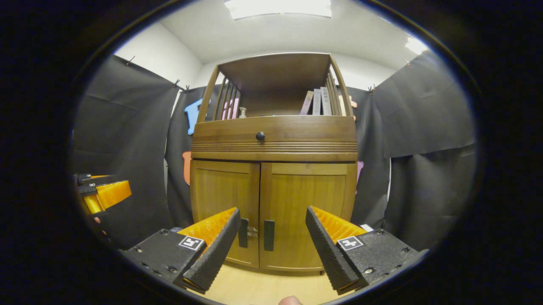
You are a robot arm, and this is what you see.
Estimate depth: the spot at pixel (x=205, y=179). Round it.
40 centimeters
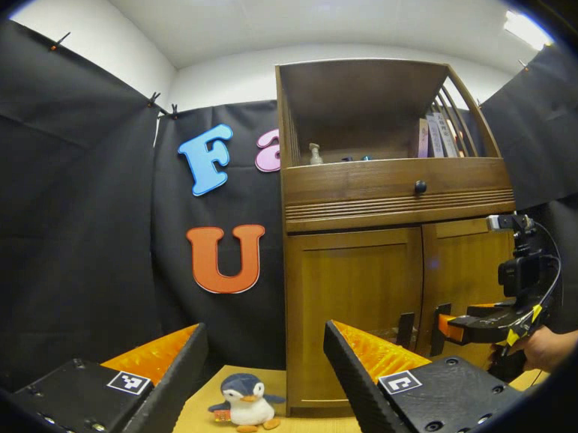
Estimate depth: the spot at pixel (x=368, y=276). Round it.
41 centimeters
